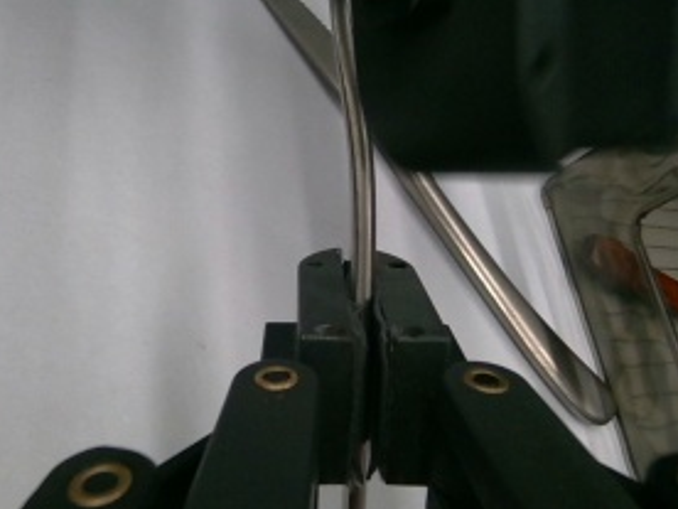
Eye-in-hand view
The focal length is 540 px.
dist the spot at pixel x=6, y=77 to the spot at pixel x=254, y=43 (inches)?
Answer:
Around 3.3 in.
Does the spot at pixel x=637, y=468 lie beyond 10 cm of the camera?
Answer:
Yes.
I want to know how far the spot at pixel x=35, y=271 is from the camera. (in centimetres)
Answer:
About 12.9 cm.
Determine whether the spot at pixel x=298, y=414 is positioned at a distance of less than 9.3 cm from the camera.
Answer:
Yes.
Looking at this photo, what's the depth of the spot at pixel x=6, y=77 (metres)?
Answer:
Estimated at 0.144 m.
